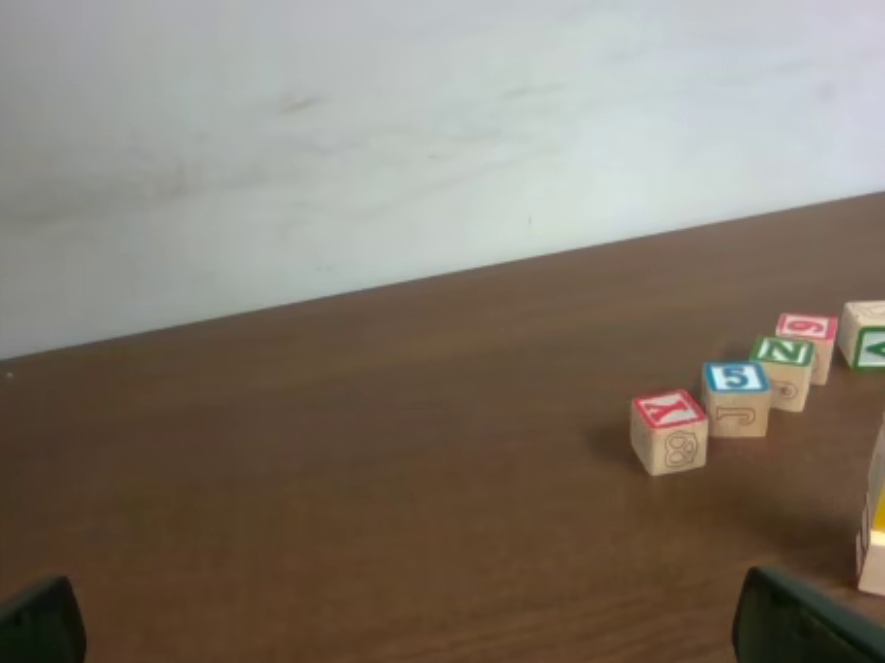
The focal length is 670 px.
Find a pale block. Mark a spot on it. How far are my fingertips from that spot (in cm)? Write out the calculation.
Where the fingertips would meet: at (405, 608), depth ≈ 9.5 cm
Pale block: at (669, 421), depth ≈ 34.0 cm
Ahead = object depth - fingertip depth = 34.0 - 9.5 = 24.5 cm
Right of the fingertips ≈ 13.2 cm
Down from the fingertips ≈ -0.9 cm
Distance = sqrt(ahead^2 + right^2 + down^2) = sqrt(24.5^2 + 13.2^2 + (-0.9)^2) = 27.8 cm
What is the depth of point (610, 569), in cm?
30.6
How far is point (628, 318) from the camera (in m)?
0.500
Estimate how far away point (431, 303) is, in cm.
58.2
